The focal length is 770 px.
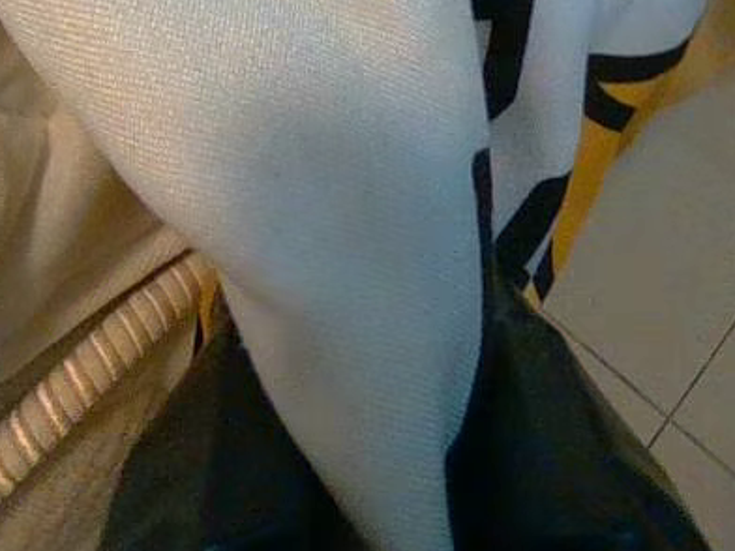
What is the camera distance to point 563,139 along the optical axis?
95 millimetres

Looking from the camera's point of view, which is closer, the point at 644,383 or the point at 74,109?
the point at 74,109

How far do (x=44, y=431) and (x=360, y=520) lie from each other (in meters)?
0.054

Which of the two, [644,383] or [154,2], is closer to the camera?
[154,2]

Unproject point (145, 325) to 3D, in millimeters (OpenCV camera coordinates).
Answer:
(-30, 7, 102)

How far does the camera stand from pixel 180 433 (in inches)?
2.49

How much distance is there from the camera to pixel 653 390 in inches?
27.49

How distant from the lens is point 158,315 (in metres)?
0.104

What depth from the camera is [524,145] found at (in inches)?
3.69

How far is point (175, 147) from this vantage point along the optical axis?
0.181 ft

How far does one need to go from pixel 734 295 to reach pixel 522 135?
0.717 meters

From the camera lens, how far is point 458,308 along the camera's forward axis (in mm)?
63

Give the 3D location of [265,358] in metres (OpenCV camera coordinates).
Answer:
(-0.008, 0.007, 0.061)

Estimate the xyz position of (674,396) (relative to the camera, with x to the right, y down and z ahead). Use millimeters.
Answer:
(269, 106, 701)

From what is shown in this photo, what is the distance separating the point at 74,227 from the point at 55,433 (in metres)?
0.027

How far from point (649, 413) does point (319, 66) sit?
2.283ft

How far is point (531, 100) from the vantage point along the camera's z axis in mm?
90

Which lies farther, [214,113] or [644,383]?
[644,383]

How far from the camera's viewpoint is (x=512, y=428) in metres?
0.062
